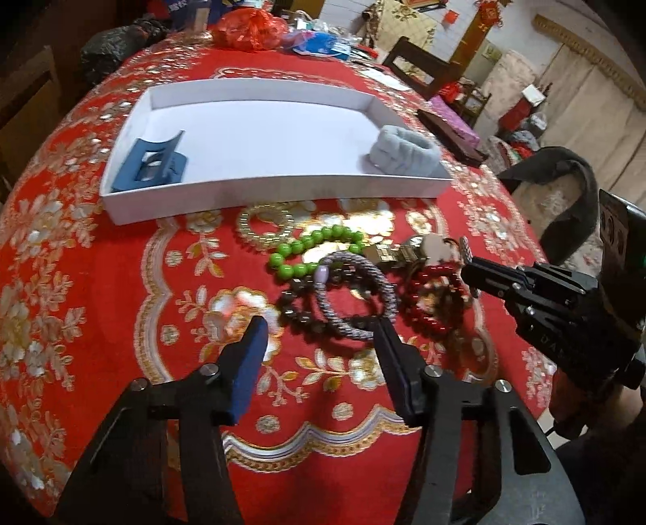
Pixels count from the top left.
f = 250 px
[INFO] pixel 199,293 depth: 0.141 m
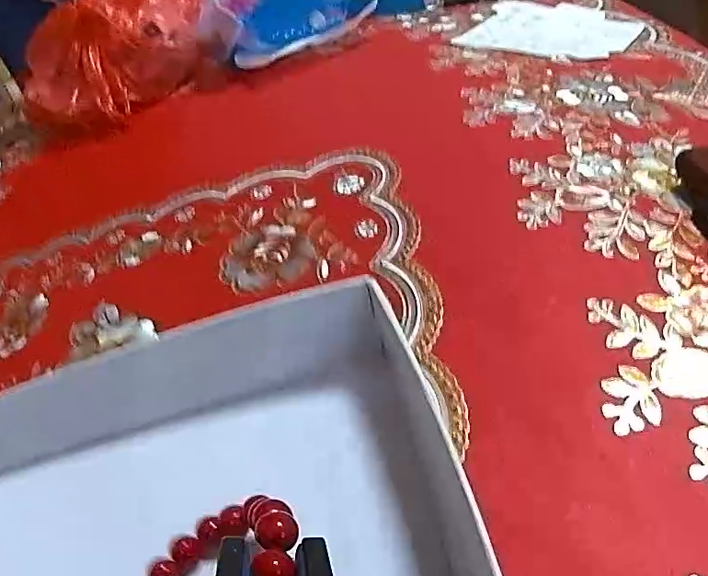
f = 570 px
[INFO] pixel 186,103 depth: 0.462 m
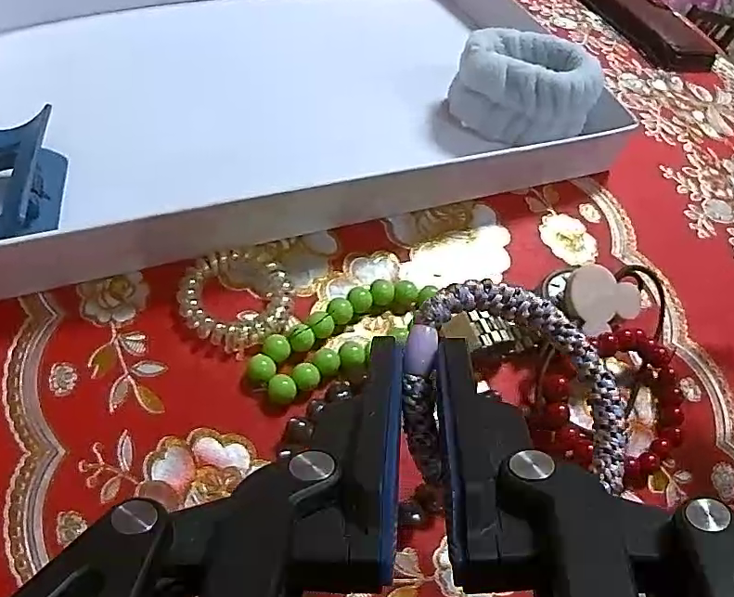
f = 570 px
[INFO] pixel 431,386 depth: 0.118 m
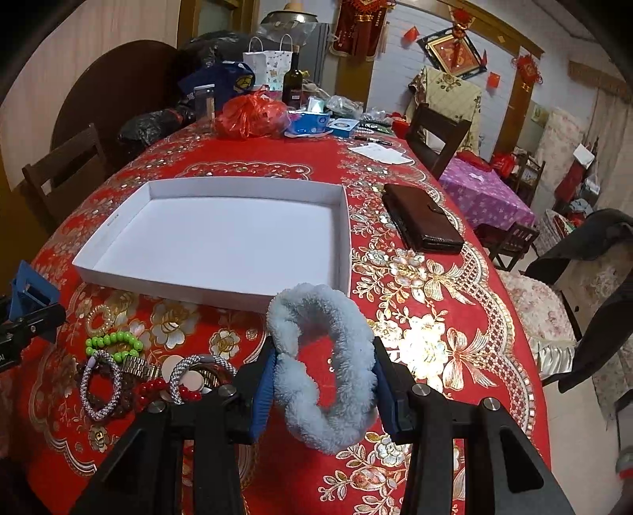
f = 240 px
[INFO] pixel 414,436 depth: 0.062 m
